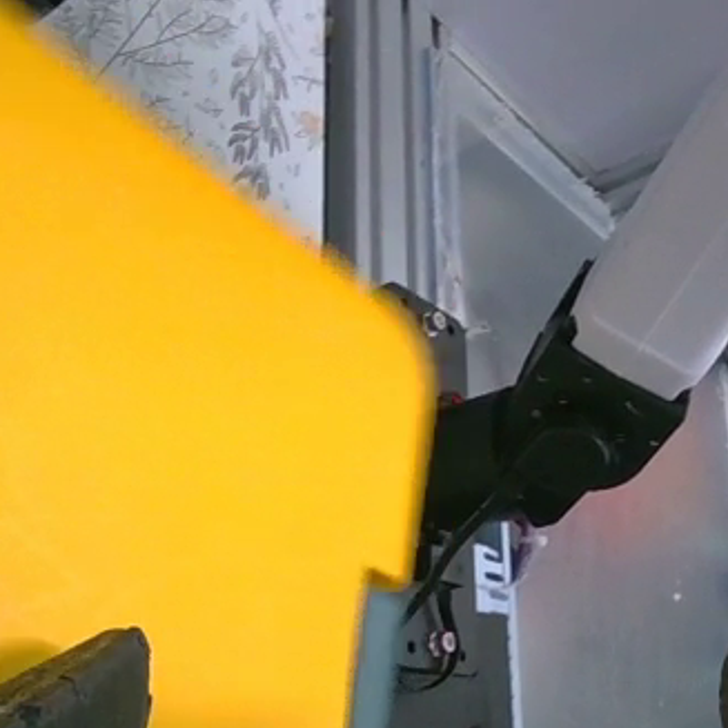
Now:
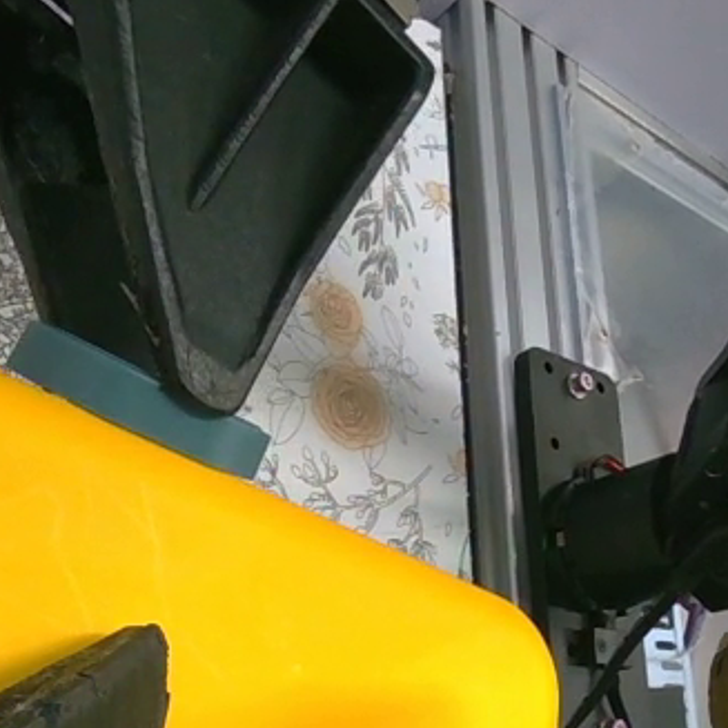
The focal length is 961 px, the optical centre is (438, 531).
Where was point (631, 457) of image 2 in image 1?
[473, 392]
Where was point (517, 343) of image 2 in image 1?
[377, 278]
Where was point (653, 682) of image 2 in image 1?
[481, 607]
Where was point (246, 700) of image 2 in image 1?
[139, 449]
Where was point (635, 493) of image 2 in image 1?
[477, 418]
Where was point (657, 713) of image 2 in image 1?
[483, 635]
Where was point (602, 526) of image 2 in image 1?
[446, 447]
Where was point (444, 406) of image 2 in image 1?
hidden
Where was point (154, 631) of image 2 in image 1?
moved
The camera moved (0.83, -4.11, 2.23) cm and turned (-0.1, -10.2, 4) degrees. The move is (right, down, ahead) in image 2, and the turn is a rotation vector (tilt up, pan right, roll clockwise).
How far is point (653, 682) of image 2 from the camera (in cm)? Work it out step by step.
Match in image 1: (481, 607)
Lens distortion: small
With the camera's turn undone = (481, 607) rotated by (0.1, 10.2, -4) degrees = (661, 598)
Shift in y = 598 - 682 = -84 px
Pixels from centre = 598 - 531 = 67 px
Depth = (focal length · move down - pixels from centre · move ahead) / shift = (961 · (-4.11) - 67 · 2.23) / (-84) = (-3949.71 - 149.41) / (-84) = -4099.12 / (-84) = 48.8 cm
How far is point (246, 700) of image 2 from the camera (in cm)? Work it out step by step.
Match in image 1: (139, 449)
Lens distortion: small
With the camera's turn undone = (139, 449) rotated by (0.1, 10.2, -4) degrees = (314, 465)
Shift in y = 465 - 700 = -235 px
Pixels from centre = 465 - 531 = -66 px
Depth = (focal length · move down - pixels from centre · move ahead) / shift = (961 · (-4.11) - (-66) · 2.23) / (-235) = (-3949.71 - (-147.18)) / (-235) = -3802.53 / (-235) = 16.2 cm
